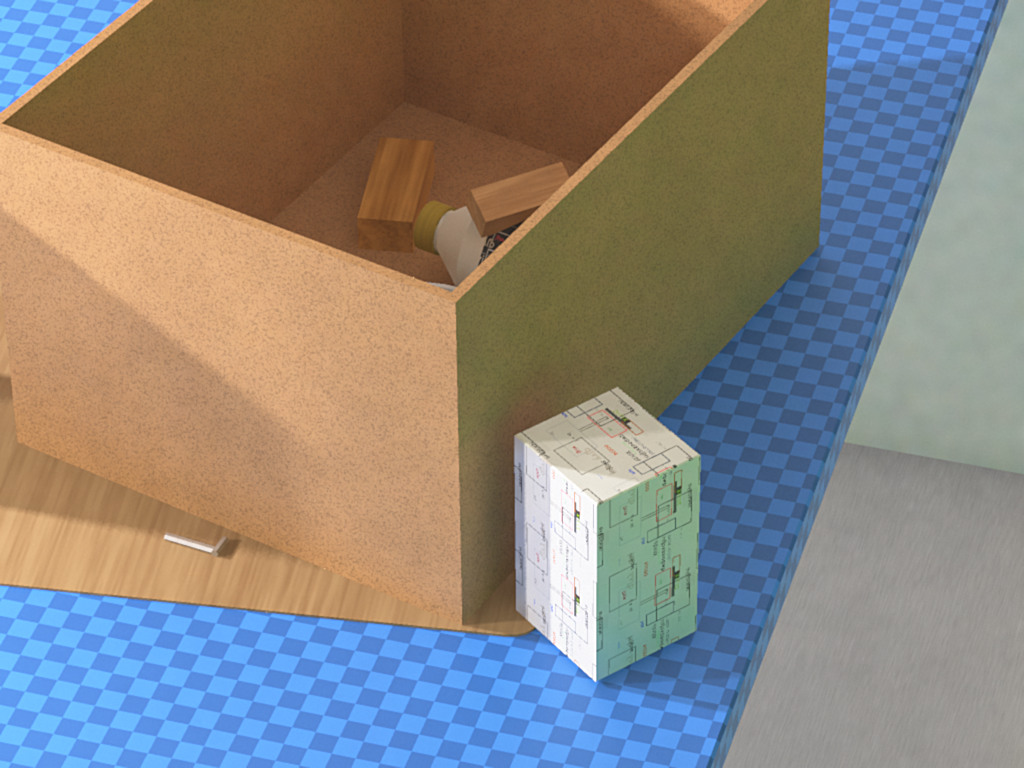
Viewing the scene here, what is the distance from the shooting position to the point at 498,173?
2.647 metres

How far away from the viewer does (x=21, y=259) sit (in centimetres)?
236.1

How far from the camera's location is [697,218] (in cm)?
242.0

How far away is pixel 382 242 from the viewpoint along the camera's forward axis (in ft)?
8.472

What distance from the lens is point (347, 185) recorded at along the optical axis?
2638 millimetres

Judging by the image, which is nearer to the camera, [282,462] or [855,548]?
[282,462]

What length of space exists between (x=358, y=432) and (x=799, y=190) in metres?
0.380

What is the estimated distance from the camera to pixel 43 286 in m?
2.363

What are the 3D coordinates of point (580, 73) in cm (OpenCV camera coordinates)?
(4.2, -18.8, 261.1)

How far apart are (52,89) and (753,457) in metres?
0.446

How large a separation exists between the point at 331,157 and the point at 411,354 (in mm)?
442

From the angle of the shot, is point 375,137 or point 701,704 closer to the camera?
point 701,704

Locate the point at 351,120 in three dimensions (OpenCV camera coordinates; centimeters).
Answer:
(-9.9, -16.2, 265.6)

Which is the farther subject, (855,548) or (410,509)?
(855,548)

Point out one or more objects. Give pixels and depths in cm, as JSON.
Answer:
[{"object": "hex key", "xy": [197, 544], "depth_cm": 237.5}, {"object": "box", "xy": [606, 532], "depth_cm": 223.0}]

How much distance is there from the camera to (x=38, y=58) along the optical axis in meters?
2.757

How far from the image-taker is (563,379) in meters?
2.335

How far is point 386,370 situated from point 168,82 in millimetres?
294
